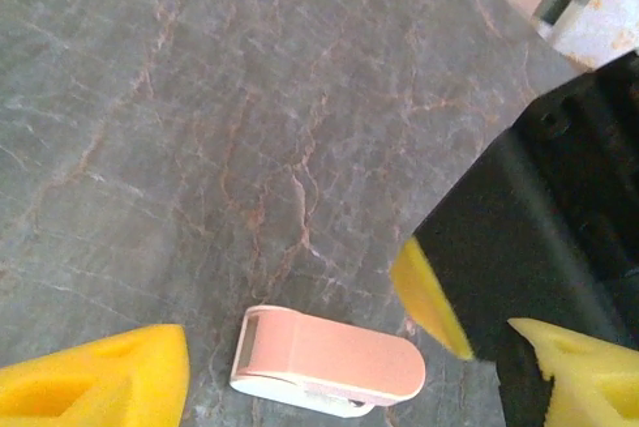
| length estimate for the stapler | 68 mm. |
